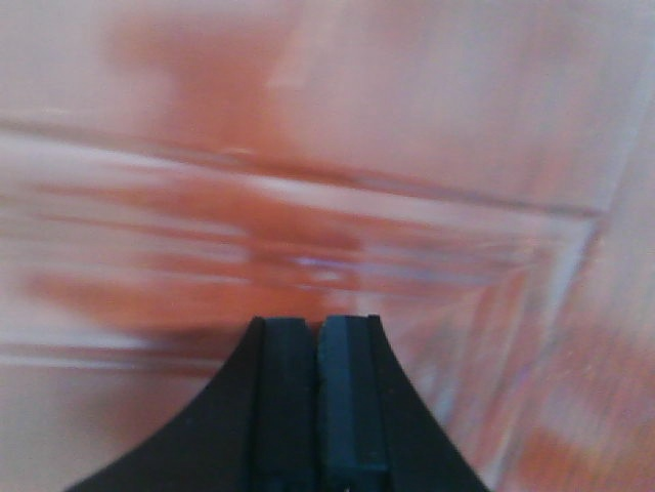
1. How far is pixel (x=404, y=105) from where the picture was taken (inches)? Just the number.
4.7
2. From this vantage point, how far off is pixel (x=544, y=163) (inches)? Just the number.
5.2
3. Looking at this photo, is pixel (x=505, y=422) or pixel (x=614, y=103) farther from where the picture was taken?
pixel (x=505, y=422)
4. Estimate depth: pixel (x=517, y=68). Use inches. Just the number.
4.8
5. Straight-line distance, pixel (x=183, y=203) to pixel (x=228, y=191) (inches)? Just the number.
0.4
